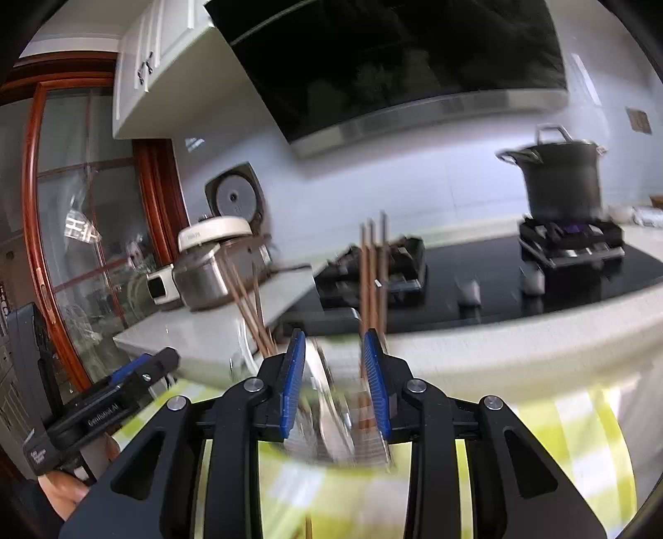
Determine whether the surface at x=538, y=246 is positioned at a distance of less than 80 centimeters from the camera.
Yep.

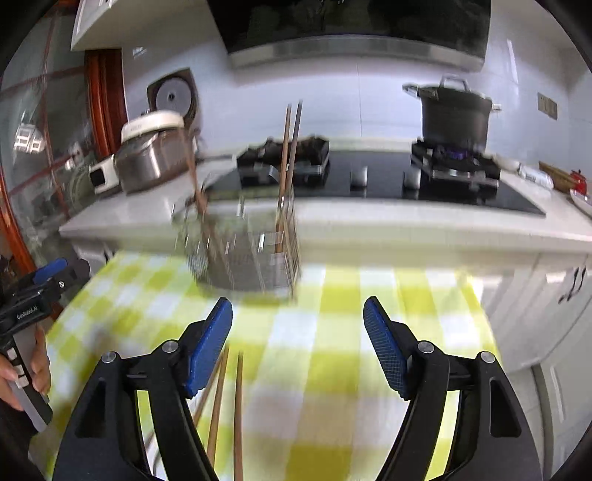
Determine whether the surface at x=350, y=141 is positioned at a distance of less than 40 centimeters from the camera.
Nope.

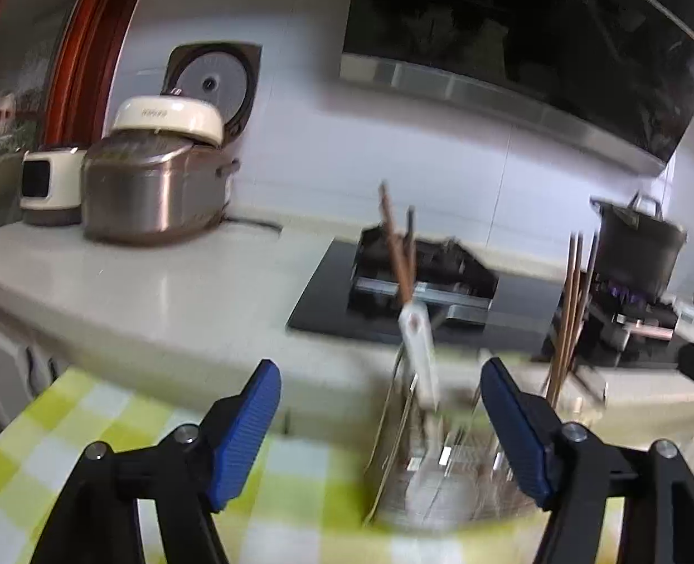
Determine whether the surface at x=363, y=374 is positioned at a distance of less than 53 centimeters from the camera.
Yep.

